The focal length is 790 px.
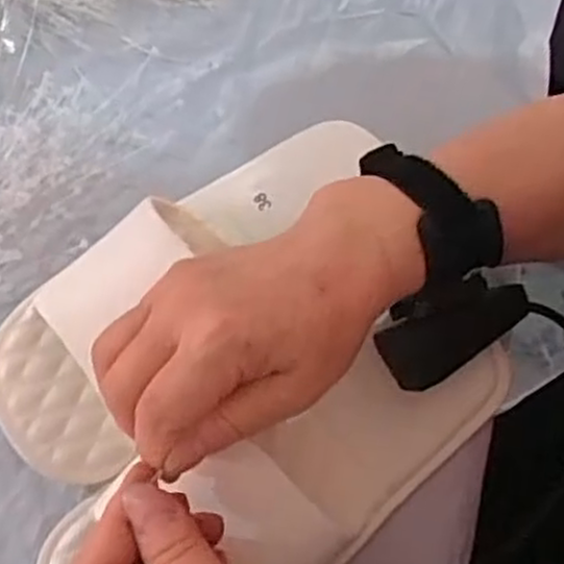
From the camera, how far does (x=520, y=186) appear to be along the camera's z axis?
0.335 meters

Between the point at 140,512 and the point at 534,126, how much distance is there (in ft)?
0.751

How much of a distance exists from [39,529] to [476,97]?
327 mm

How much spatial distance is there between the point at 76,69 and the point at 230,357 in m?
0.254

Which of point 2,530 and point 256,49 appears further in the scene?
point 256,49

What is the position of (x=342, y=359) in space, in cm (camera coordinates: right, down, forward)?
(2.3, 2.9, 30.4)

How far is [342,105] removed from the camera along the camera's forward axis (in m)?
0.455

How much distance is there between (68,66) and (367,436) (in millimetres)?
274

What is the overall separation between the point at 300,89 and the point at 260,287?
0.197 meters

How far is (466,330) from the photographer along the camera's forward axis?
0.362m

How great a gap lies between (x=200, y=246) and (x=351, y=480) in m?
0.140

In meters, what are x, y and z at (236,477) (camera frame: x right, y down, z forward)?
(-0.019, 0.081, 0.330)

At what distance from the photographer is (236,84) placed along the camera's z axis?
18.02 inches

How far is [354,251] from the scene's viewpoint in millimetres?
315

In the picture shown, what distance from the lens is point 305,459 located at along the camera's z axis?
37.8cm

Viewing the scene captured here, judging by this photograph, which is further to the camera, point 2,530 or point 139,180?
point 139,180

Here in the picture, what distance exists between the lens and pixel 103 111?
1.475 ft

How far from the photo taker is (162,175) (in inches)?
17.37

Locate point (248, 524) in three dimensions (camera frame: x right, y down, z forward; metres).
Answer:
(-0.014, 0.100, 0.329)

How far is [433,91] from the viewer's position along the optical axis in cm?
45.4
